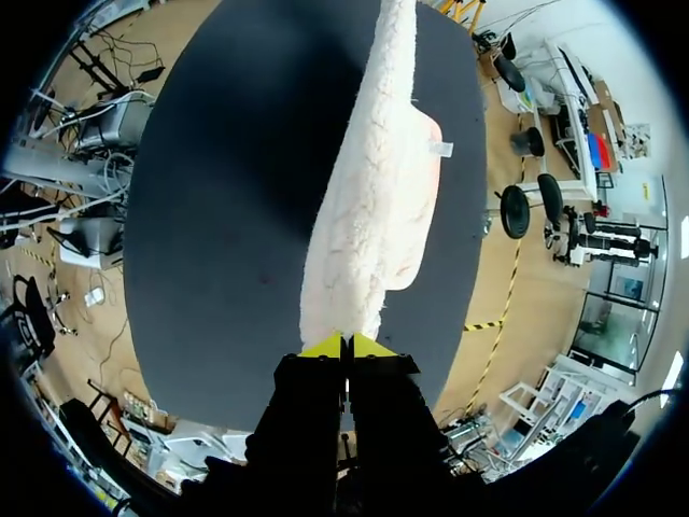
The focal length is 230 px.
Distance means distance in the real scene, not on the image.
How much distance lies between pixel 234,75 and pixel 359,60, point to point? approximately 232 millimetres
Which is the far one, the table at 238,205 or pixel 451,383? It may not be in the frame, in which case answer N/A. pixel 451,383
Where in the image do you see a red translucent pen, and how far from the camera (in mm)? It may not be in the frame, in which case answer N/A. N/A
